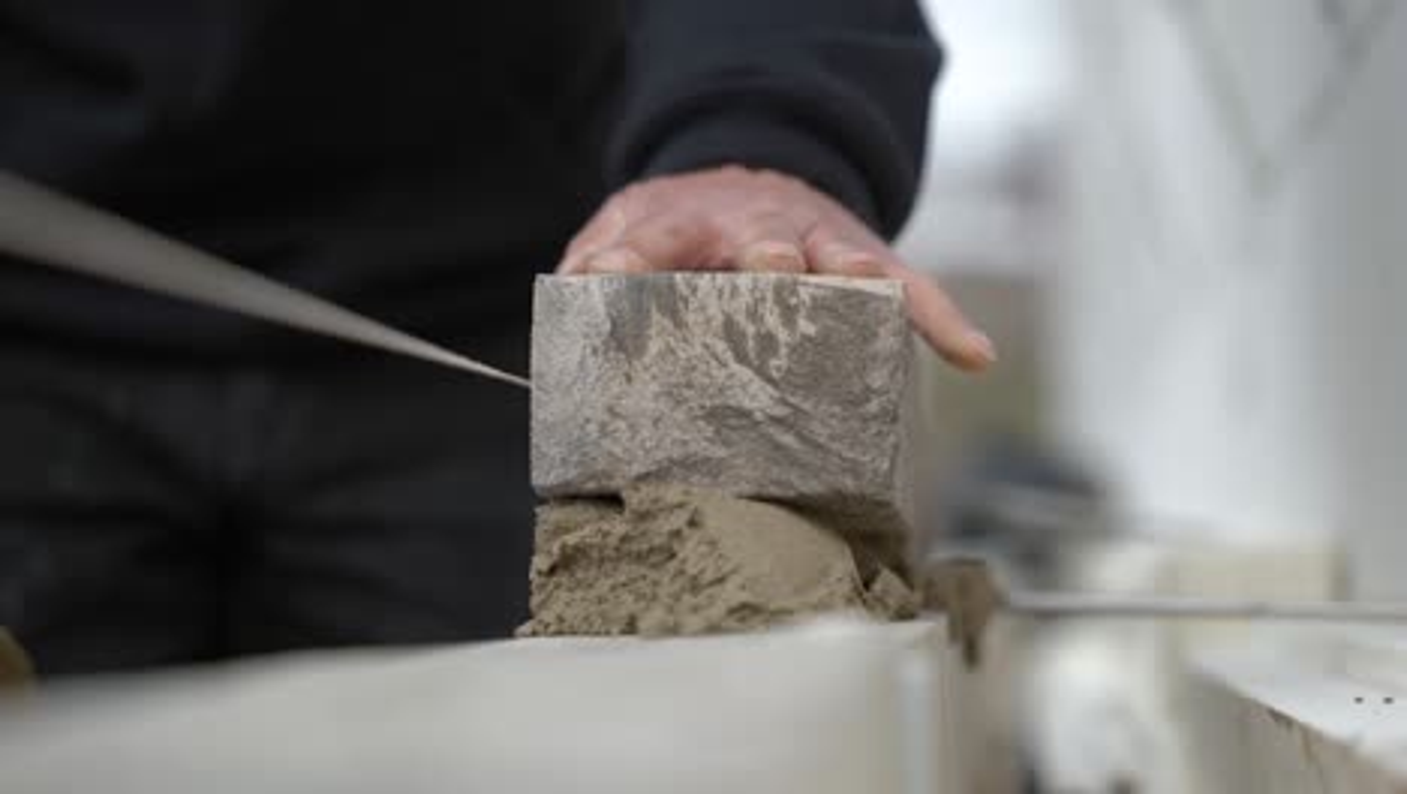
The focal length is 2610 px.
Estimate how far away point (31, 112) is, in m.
0.98
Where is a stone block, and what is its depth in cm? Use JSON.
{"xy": [723, 386], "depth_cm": 73.4}
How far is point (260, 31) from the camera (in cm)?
96.3
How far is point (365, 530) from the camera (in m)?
1.03
